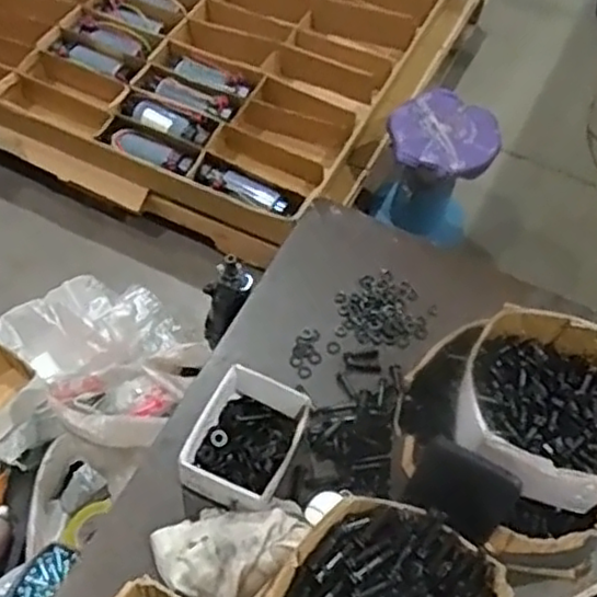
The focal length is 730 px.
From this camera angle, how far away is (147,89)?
168.2 cm

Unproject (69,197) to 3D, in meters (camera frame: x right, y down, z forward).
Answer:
(-0.538, -0.236, 1.704)

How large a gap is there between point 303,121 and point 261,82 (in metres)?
0.139

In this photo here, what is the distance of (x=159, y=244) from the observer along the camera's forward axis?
1700 mm

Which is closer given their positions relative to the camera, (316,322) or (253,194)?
(316,322)

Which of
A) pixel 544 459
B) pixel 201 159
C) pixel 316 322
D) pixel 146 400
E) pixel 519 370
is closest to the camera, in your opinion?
pixel 544 459

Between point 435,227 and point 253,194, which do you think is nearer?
point 253,194

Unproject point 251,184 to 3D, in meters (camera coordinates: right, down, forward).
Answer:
(-0.101, -0.241, 1.571)

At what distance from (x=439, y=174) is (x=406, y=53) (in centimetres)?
43.9

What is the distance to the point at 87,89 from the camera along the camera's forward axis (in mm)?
1715

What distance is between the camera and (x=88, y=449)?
39.23 inches

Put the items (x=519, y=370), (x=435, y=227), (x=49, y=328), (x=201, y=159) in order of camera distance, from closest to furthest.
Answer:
(x=519, y=370) → (x=49, y=328) → (x=201, y=159) → (x=435, y=227)

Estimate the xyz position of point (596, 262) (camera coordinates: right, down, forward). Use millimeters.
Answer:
(661, -78, 1686)

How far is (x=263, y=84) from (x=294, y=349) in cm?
106.8

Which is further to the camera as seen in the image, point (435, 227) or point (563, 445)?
point (435, 227)

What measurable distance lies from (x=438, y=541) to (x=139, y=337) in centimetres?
105.0

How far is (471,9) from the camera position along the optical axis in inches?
82.75

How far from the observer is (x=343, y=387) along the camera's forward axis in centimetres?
78.4

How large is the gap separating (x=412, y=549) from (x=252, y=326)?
341 millimetres

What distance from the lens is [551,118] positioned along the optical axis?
1.988 meters

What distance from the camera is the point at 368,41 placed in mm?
1831

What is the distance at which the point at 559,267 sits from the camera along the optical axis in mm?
1717

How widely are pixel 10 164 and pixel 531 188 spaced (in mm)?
1227
